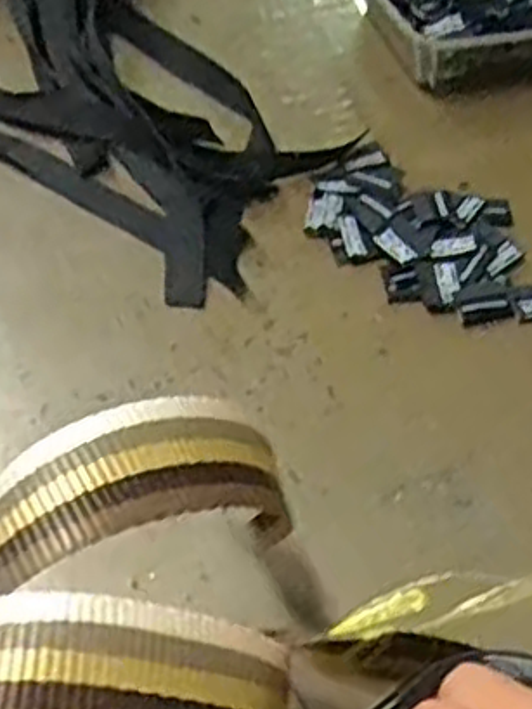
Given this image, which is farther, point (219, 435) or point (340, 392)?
point (340, 392)

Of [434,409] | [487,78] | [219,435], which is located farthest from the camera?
[487,78]

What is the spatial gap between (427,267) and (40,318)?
16.5 cm

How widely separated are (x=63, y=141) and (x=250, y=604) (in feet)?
0.830

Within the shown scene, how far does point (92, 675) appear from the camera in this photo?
21.7 cm

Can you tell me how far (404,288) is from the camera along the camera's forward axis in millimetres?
448

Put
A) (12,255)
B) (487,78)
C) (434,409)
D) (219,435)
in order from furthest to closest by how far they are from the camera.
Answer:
(487,78), (12,255), (434,409), (219,435)

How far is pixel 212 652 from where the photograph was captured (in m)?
0.235

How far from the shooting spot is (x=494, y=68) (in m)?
0.529

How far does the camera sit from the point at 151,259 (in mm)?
463

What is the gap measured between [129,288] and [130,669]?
25.4 cm

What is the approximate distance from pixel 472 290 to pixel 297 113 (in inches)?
5.80

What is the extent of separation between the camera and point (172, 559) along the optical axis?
375 millimetres

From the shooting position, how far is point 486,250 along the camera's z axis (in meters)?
0.456

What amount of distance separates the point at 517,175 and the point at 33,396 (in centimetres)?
24.5

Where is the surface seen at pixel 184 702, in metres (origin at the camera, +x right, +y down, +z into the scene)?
(-0.017, 0.074, 0.225)

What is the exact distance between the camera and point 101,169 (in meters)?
0.502

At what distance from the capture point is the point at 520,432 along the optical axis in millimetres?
407

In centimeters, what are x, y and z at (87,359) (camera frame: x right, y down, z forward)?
(-7.1, 0.2, 43.5)

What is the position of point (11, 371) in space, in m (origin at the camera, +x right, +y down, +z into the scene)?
(-0.100, 0.007, 0.430)

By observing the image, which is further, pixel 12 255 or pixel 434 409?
pixel 12 255

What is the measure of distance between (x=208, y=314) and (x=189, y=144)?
95 mm

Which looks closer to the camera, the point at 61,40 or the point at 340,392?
the point at 340,392
